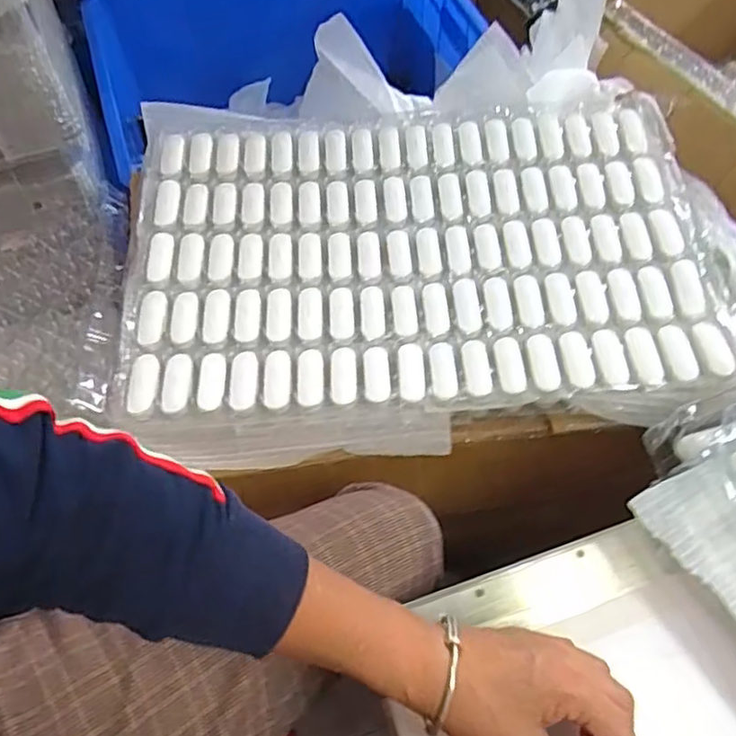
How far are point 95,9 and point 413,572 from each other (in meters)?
1.12

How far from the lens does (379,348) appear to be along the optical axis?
62.0cm

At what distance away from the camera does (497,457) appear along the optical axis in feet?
2.05

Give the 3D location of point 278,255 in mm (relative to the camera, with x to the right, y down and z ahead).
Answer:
(-93, -116, 675)

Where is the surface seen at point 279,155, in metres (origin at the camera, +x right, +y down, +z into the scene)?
(-0.100, -0.241, 0.747)

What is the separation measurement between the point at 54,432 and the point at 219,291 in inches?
15.39

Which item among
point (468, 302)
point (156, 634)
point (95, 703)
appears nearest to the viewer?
point (156, 634)

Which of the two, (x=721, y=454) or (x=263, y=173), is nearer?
(x=721, y=454)

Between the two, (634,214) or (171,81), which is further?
(171,81)

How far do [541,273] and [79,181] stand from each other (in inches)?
22.88

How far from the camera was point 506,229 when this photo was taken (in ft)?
2.28

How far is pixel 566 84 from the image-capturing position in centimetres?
86.3

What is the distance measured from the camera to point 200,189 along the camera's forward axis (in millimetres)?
724

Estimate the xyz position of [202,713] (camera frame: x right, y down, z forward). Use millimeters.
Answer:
(-102, 212, 385)

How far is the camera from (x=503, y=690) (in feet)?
1.06

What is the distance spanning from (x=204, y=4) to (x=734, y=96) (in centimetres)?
87.1

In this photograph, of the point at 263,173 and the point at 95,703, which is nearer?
the point at 95,703

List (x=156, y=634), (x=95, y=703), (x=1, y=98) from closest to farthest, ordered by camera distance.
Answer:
(x=156, y=634) → (x=95, y=703) → (x=1, y=98)

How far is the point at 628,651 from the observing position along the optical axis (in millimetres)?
414

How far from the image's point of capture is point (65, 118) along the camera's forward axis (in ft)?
2.52

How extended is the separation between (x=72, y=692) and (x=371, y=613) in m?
0.18

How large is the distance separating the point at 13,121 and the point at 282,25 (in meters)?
0.64

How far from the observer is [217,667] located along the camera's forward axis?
0.40m
